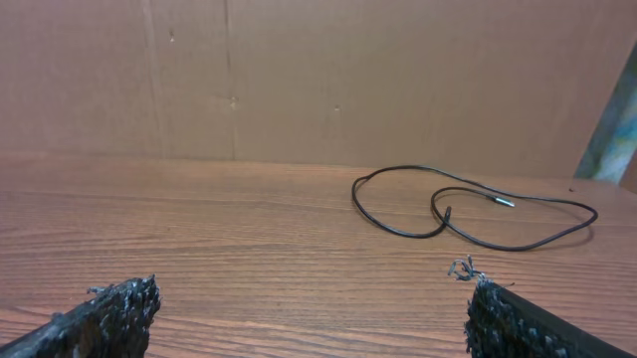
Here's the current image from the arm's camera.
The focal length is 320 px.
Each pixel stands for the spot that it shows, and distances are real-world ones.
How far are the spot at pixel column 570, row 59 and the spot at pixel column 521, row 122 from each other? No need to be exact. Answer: Approx. 5 in
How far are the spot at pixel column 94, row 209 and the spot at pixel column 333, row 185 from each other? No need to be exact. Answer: Approx. 14 in
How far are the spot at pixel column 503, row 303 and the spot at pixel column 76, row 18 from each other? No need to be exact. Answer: Approx. 28 in
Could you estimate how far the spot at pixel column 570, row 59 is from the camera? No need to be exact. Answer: Approx. 21 in
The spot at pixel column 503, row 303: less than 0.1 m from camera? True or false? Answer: True
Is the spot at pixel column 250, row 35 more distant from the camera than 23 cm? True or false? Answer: True
